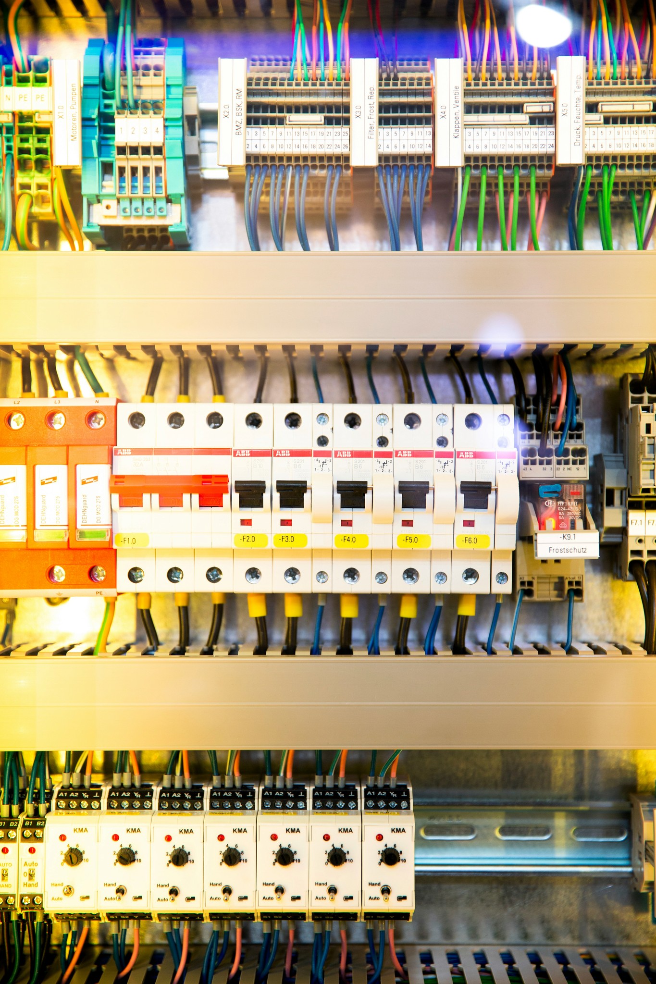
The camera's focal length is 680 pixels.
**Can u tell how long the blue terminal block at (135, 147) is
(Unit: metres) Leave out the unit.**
0.091

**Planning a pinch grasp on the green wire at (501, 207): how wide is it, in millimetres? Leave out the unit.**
3

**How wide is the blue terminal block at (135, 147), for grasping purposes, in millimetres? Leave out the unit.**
44

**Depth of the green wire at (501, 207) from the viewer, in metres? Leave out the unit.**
0.310

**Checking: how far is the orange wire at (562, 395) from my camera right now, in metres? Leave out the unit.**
0.318

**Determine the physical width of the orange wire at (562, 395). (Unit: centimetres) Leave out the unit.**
0.3

